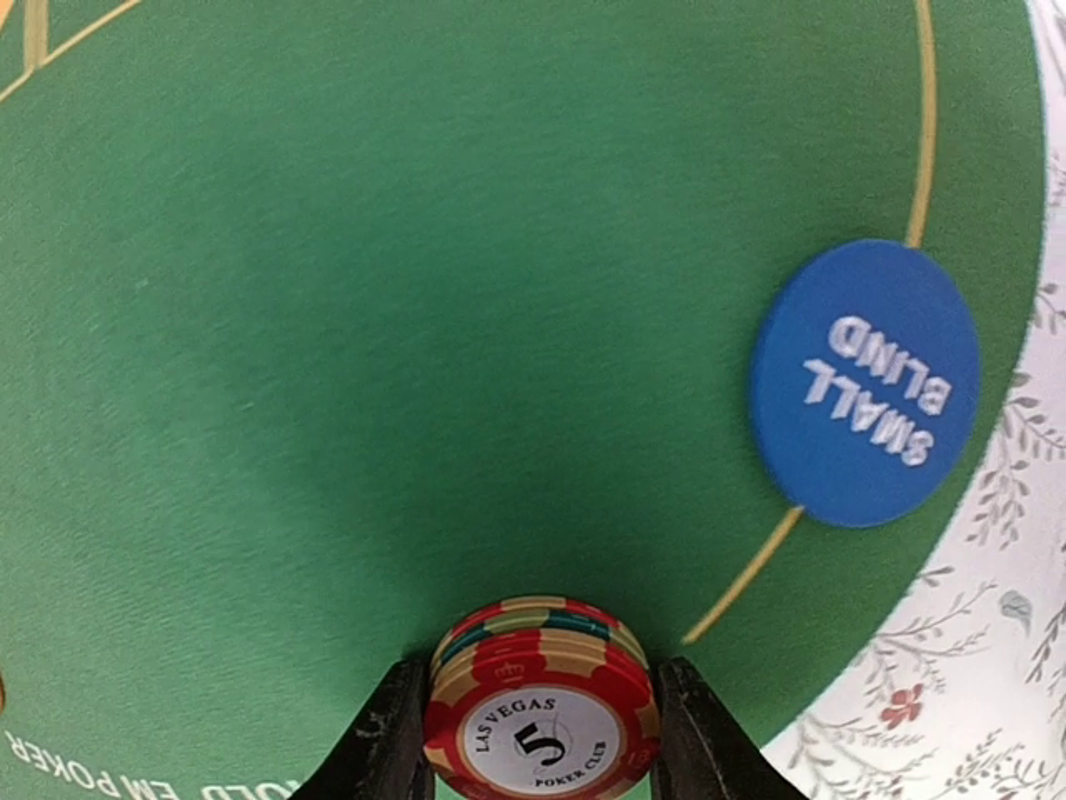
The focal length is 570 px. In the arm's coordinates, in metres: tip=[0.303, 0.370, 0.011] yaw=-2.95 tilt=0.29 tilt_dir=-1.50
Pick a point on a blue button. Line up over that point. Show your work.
Blue button: pixel (868, 354)
Spot straight below the gripper: (543, 687)
Offset right in the picture: about 0.054 m
Offset up in the picture: about 0.060 m
Picture right, in the arm's axes = (cos(yaw), sin(yaw)) = (cos(-2.95), sin(-2.95)) = (-0.982, -0.190)
Picture up, in the arm's axes = (-sin(yaw), cos(yaw)) = (0.190, -0.982)
Move = offset right * picture right + offset up * picture up = 0.054 * (-0.982, -0.190) + 0.060 * (0.190, -0.982) = (-0.042, -0.069) m
New position = tip + move = (0.303, 0.370) + (-0.042, -0.069) = (0.261, 0.301) m
Length of the move = sqrt((-0.042)^2 + (-0.069)^2) = 0.081 m
Lined up to begin with (within 0.02 m)? 0.081 >= 0.02, so no
